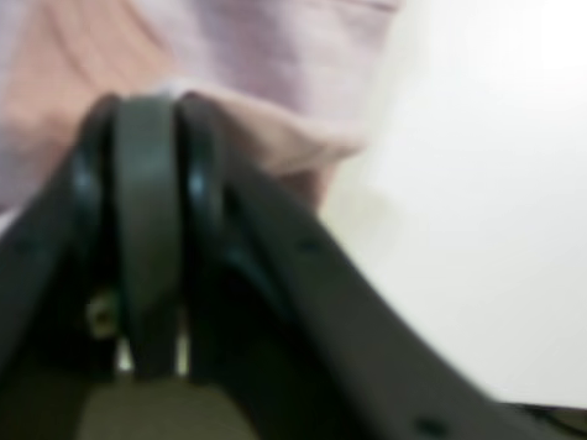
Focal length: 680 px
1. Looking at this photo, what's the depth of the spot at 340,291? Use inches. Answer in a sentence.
The distance from the camera to the spot at 340,291 is 3.0 in.
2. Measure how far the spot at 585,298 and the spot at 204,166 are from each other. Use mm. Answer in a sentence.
The vector from the spot at 585,298 to the spot at 204,166 has a length of 131 mm.
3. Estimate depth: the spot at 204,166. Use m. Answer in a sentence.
The spot at 204,166 is at a depth of 0.093 m.
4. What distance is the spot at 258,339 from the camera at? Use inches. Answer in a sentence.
The spot at 258,339 lies at roughly 3.3 in from the camera.
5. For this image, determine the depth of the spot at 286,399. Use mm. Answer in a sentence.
Relative to the camera, the spot at 286,399 sits at a depth of 78 mm.
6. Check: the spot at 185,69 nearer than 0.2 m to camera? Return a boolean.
true
